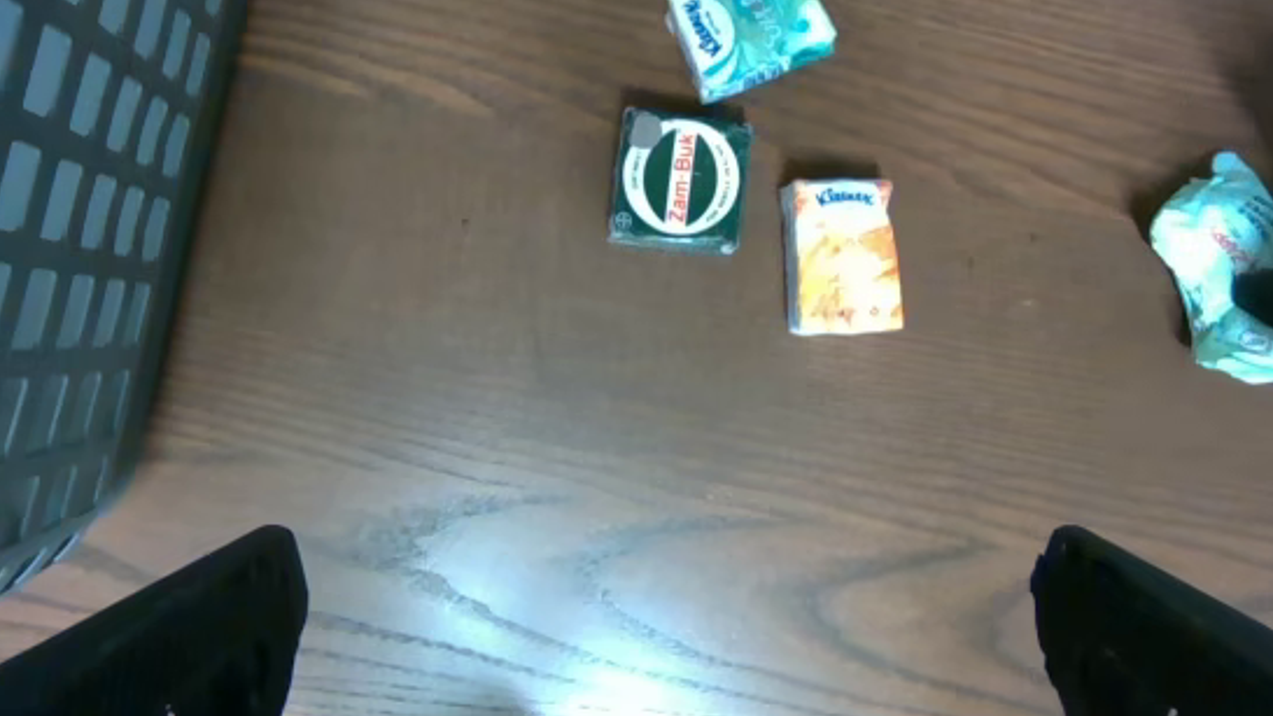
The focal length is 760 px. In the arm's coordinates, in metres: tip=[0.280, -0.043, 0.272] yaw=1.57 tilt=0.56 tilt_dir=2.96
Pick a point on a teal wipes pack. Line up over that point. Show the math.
Teal wipes pack: at (747, 22)
Going straight down, the gripper lands at: (596, 426)
Gap right in the image ~ 0.067 m
Gap up in the image ~ 0.191 m
Image right, in the arm's axes = (cos(yaw), sin(yaw)) = (cos(1.57), sin(1.57)) = (0.001, 1.000)
Image up, in the arm's axes = (-sin(yaw), cos(yaw)) = (-1.000, 0.001)
Move = gap right * image right + gap up * image up = 0.067 * (0.001, 1.000) + 0.191 * (-1.000, 0.001) = (-0.191, 0.067) m
New position = tip + move = (0.280, -0.043) + (-0.191, 0.067) = (0.089, 0.024) m
Length of the move = sqrt((-0.191)**2 + 0.067**2) = 0.202 m
Lined up to begin with (within 0.02 m)? 0.202 >= 0.02, so no
